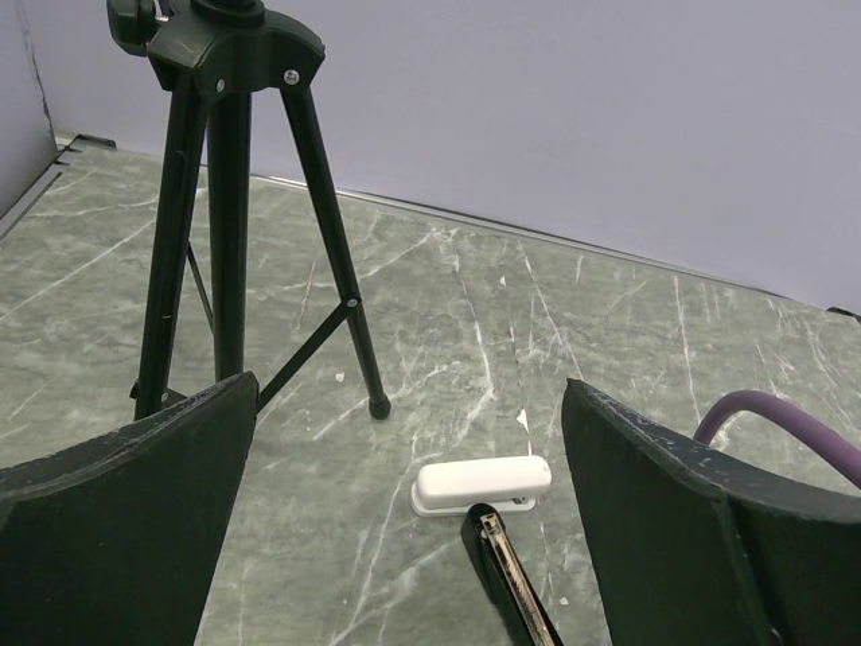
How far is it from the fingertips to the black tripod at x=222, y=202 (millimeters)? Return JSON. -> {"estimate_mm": 159}
